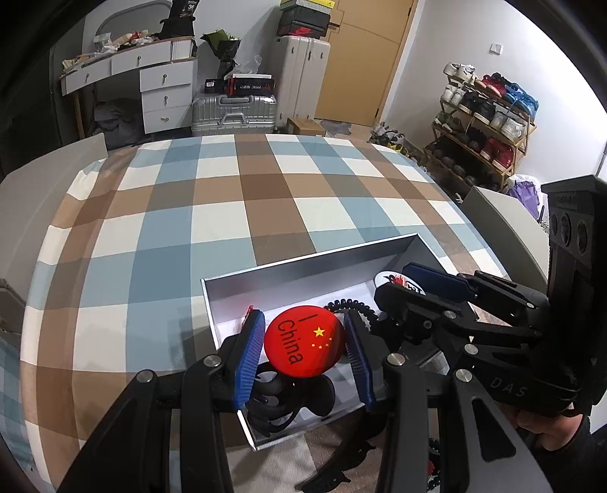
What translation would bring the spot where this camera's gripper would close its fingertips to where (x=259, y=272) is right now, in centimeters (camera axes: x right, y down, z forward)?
(-2.7, -2.7, 1.1)

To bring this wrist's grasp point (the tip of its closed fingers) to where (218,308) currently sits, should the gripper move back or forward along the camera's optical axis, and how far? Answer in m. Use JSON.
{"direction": "forward", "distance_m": 0.022}

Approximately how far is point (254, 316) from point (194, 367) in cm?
4.3

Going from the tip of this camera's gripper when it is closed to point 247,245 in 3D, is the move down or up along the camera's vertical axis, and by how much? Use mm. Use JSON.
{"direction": "up", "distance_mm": 49}

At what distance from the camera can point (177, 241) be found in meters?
0.217

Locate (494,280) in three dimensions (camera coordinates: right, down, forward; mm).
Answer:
(151, 17, 139)

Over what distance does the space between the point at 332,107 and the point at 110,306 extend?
88.61 inches

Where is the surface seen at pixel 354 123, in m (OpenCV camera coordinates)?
(0.501, -1.357, 2.008)

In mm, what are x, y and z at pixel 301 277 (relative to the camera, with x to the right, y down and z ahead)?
(-1, 13, 166)

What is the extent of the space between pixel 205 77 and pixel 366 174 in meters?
1.686

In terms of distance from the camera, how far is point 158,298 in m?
0.174

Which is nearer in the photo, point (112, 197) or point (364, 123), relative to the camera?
point (112, 197)

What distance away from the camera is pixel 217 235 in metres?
0.232

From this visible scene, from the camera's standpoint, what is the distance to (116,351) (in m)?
0.133

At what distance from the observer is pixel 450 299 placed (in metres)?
0.146

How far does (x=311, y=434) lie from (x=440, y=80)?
2.262 metres

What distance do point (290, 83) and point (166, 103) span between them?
780mm

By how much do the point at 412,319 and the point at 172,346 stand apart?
170 mm

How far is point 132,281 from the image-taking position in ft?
0.578

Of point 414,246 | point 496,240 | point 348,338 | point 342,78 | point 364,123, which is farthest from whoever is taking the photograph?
point 364,123

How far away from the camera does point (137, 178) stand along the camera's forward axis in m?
0.273

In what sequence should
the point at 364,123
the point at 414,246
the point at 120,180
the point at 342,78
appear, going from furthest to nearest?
the point at 364,123, the point at 342,78, the point at 120,180, the point at 414,246

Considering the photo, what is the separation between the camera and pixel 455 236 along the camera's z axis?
0.325m

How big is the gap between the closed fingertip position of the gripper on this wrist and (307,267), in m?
0.042

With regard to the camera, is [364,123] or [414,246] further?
[364,123]

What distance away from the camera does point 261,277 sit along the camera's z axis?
0.146 metres

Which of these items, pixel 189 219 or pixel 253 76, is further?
pixel 253 76
